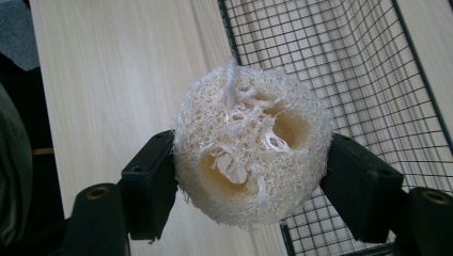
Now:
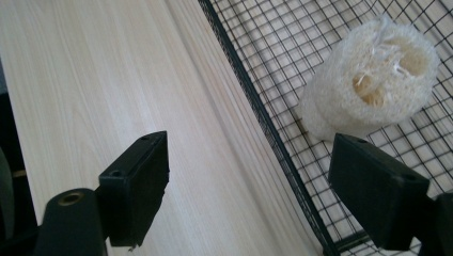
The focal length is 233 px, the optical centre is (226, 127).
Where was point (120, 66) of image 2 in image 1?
[149, 84]
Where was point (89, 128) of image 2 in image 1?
[116, 136]
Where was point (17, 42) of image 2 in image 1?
[55, 40]
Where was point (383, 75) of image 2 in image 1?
hidden
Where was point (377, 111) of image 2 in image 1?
hidden
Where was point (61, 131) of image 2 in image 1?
[90, 134]
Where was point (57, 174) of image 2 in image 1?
[84, 171]
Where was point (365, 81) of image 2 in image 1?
hidden
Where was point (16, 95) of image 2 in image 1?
[51, 92]
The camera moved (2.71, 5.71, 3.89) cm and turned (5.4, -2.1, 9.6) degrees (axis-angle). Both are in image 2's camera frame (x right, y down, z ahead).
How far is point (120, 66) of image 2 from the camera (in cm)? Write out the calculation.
Match in image 1: (149, 84)
Lens distortion: small
Without the rotation = (149, 84) rotated by (-5.4, 2.1, -9.6) degrees = (155, 119)
Shift in y = 119 − 66 = 53 px
Pixels from centre = 119 − 127 = -8 px
Depth = (focal length × move down − pixels from centre × move ahead) / shift = (233 × 5.71 − (-8) × 3.89) / 53 = (1330.43 − (-31.12)) / 53 = 1361.55 / 53 = 25.7 cm
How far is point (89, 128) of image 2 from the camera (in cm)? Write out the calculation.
Match in image 1: (116, 136)
Lens distortion: small
Without the rotation = (116, 136) rotated by (-5.4, 2.1, -9.6) degrees = (130, 175)
Shift in y = 175 − 128 = 47 px
Pixels from centre = 175 − 127 = 48 px
Depth = (focal length × move down − pixels from centre × move ahead) / shift = (233 × 5.71 − 48 × 3.89) / 47 = (1330.43 − 186.72) / 47 = 1143.71 / 47 = 24.3 cm
